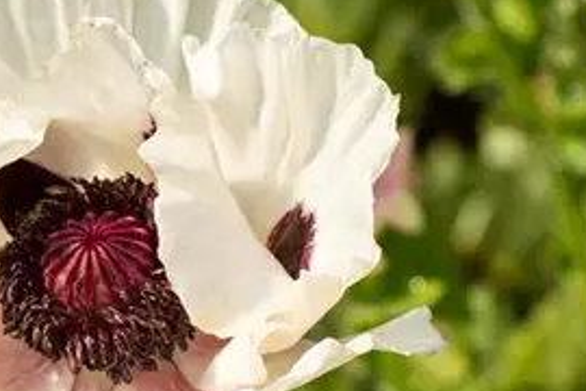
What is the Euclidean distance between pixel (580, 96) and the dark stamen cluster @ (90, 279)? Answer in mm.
roughly 210 mm
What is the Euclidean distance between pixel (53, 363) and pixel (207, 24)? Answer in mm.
roughly 61 mm
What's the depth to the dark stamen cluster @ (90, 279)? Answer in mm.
roughly 469 mm
